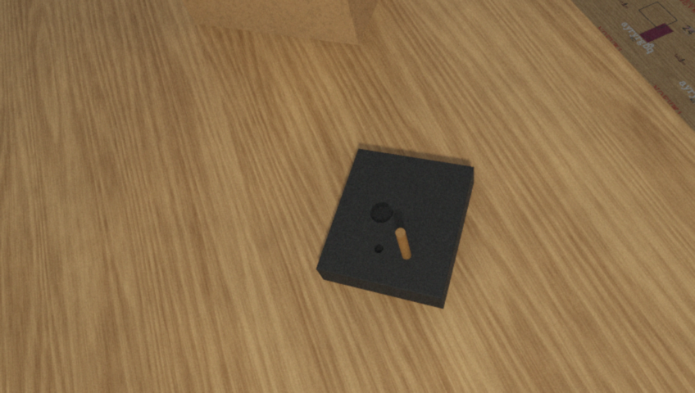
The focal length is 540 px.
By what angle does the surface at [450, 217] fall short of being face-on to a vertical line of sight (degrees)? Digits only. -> 0
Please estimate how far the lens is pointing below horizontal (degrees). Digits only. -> 59
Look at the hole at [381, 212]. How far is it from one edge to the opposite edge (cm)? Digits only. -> 1
